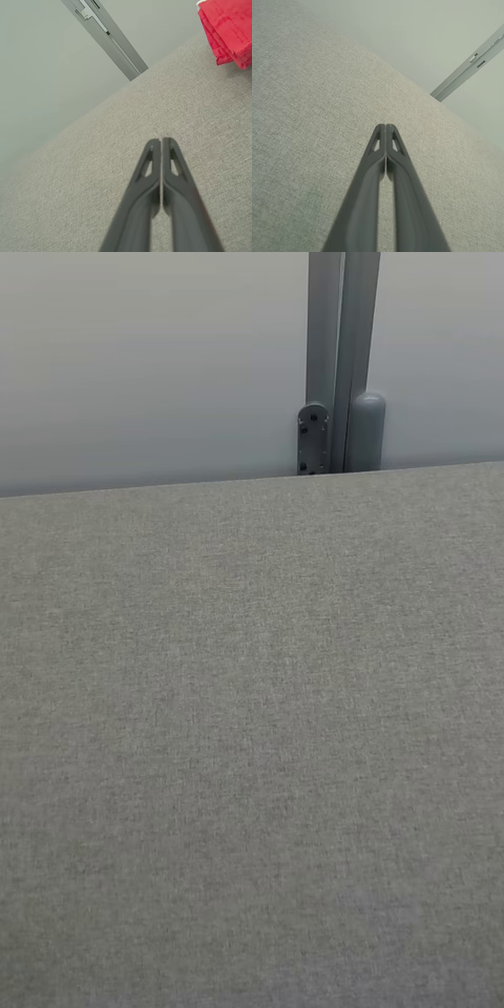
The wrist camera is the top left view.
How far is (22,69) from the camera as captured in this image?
754 mm

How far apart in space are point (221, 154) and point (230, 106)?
57 mm

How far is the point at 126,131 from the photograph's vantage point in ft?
1.06

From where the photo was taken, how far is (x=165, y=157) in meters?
0.09

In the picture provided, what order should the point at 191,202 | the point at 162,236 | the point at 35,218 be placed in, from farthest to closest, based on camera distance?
the point at 35,218 → the point at 162,236 → the point at 191,202

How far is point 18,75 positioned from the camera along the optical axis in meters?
0.77

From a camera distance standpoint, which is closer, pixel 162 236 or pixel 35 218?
pixel 162 236

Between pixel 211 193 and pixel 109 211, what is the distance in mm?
107

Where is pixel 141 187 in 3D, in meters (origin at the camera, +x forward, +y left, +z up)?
(0.077, -0.005, -0.020)

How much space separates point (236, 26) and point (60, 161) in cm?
30.9

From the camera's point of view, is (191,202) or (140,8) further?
(140,8)

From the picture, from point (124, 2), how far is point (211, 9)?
45.4cm

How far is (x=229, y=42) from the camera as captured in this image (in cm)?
22.7

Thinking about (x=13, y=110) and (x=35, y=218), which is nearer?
(x=35, y=218)

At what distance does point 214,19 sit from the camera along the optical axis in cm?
25.3

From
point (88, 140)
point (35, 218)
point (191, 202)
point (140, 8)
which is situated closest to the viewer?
point (191, 202)

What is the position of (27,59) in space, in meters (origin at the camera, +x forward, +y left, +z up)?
(0.737, 0.287, 0.196)

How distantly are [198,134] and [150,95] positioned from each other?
13.4 cm

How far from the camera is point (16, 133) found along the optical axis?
887 mm

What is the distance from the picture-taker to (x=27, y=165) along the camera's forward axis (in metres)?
0.49

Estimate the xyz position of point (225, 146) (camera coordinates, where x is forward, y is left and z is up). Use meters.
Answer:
(0.203, -0.087, -0.018)

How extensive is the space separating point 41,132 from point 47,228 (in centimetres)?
63.3

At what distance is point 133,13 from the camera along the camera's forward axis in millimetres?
671
